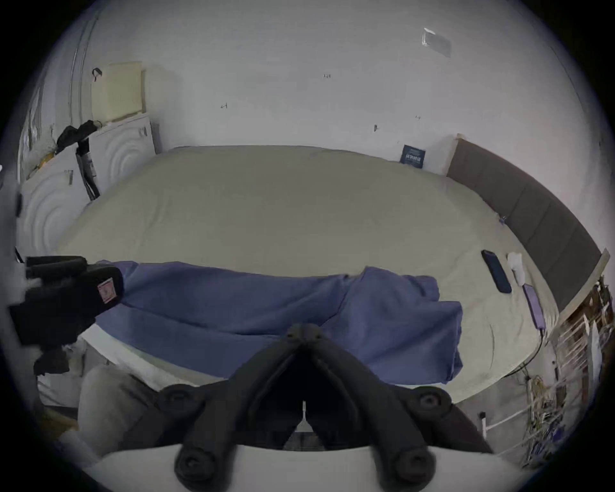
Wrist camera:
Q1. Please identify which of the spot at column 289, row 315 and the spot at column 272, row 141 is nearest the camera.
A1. the spot at column 289, row 315

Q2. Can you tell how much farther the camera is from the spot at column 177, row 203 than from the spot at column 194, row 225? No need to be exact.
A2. 62 mm

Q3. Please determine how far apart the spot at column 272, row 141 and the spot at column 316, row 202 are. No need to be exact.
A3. 849 mm

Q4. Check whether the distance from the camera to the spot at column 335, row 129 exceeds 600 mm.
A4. yes

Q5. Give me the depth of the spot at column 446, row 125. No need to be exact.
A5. 821 mm

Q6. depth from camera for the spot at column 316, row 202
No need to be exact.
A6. 456 mm

